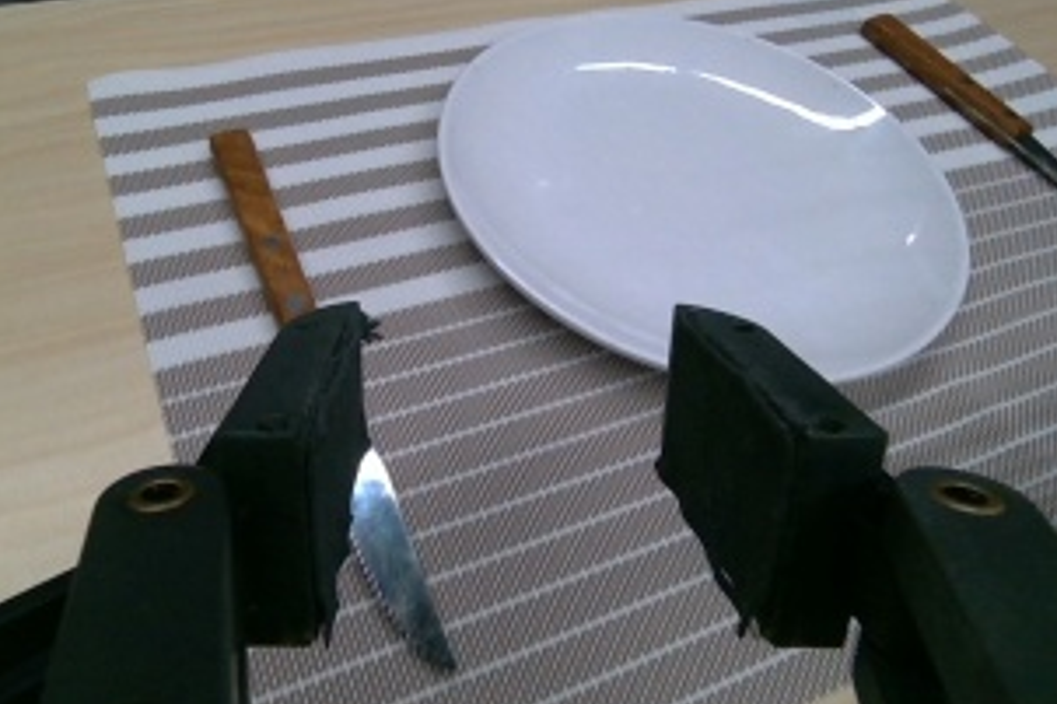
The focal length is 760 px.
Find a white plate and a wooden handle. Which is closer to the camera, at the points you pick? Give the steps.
White plate: pixel (673, 166), depth ≈ 30.7 cm
Wooden handle: pixel (890, 36), depth ≈ 38.1 cm
Depths: 30.7 < 38.1
Closer: white plate
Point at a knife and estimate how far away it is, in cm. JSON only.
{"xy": [379, 530], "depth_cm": 20.7}
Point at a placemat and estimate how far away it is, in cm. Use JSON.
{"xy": [1044, 401], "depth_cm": 26.0}
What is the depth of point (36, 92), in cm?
30.2
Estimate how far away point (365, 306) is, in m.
0.254
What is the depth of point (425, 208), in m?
0.285
